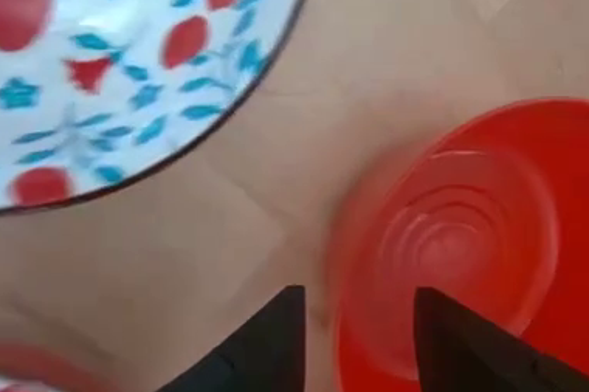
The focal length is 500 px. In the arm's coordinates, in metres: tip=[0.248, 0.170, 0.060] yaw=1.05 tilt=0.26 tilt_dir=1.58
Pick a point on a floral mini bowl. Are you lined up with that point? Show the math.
Floral mini bowl: at (36, 68)
Going straight down, the gripper lands at: (307, 240)
Offset right in the image ≈ -0.071 m
Offset up in the image ≈ 0.053 m
Image right, in the arm's axes = (cos(yaw), sin(yaw)) = (cos(1.05), sin(1.05)) = (0.498, 0.867)
Image up, in the arm's axes = (-sin(yaw), cos(yaw)) = (-0.867, 0.498)
Move = offset right · image right + offset up · image up = -0.071 · (0.498, 0.867) + 0.053 · (-0.867, 0.498) = (-0.081, -0.035) m
New position = tip + move = (0.248, 0.170) + (-0.081, -0.035) = (0.167, 0.135) m
Distance to move = √((-0.081)² + (-0.035)²) = 0.088 m
Lined up (within 0.02 m)? 0.088 ≥ 0.02, so no
